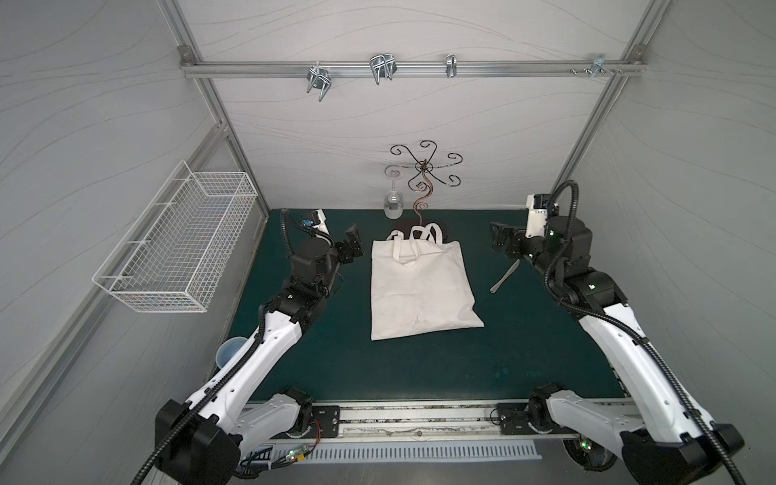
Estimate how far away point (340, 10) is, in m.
0.742
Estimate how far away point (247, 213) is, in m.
0.776
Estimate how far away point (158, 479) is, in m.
0.683
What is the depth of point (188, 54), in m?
0.782
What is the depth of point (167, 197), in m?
0.715
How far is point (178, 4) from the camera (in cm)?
73.1
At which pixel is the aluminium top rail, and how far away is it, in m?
(189, 68), 0.781 m
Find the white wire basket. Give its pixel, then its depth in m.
(176, 257), 0.697 m
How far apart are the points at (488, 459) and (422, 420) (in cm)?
17.5
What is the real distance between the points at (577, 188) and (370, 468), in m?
0.745
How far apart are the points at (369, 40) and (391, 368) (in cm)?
90.8
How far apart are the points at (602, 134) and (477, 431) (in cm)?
97.3
